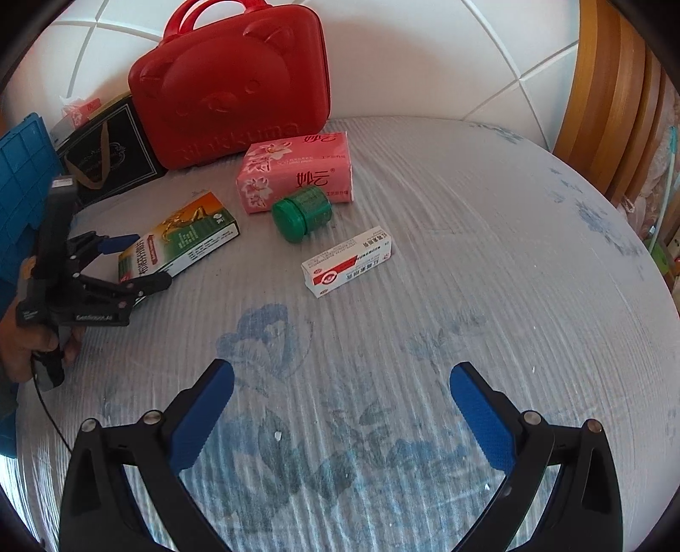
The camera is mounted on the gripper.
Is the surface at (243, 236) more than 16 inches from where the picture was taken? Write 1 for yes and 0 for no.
0
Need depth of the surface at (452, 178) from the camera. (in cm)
29.2 centimeters.
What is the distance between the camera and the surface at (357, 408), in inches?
Somewhere near 5.9 inches.
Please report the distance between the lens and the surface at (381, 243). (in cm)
Its depth is about 19.8 centimeters.
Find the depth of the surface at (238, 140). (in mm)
Approximately 318 millimeters.
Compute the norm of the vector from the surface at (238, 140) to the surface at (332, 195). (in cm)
Around 20.1 centimeters.
